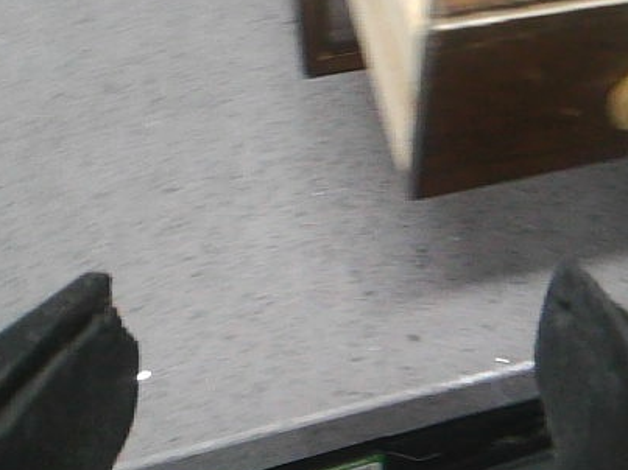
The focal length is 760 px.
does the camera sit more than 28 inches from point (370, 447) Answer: no
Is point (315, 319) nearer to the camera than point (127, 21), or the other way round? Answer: point (315, 319)
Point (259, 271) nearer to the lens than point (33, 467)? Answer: no
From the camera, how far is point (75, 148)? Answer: 15.6 inches
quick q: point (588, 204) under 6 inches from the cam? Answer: no
